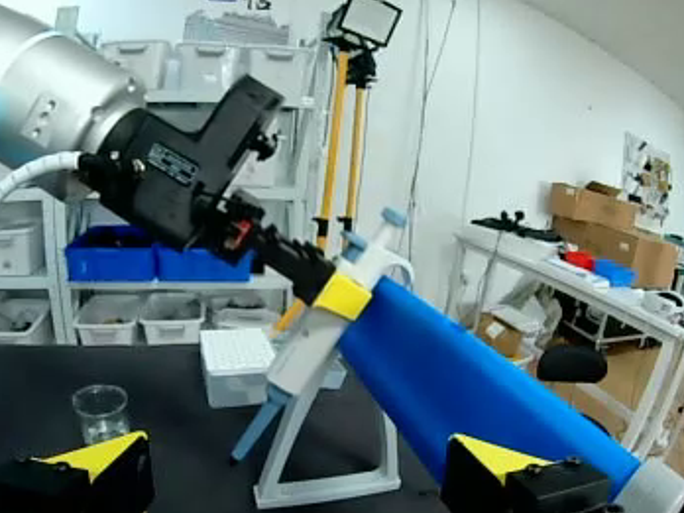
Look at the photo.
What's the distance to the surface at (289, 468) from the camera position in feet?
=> 1.5 ft.
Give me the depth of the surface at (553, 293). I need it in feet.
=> 9.6 ft.
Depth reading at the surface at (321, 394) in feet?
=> 2.0 ft.
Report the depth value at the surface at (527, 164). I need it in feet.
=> 9.7 ft.
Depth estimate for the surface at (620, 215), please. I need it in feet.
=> 9.8 ft.
